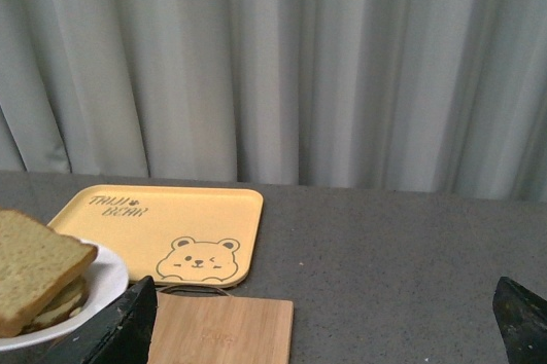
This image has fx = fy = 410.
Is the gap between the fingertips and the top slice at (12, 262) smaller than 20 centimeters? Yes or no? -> No.
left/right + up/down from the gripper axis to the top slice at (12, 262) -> Go 24.7 centimeters to the left and 16.2 centimeters down.
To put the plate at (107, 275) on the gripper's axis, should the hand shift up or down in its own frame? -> For pointing at the plate at (107, 275), the required vertical shift in the gripper's frame is down.
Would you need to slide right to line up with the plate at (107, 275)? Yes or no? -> No.
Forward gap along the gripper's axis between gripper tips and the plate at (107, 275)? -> Around 24.5 centimeters to go.
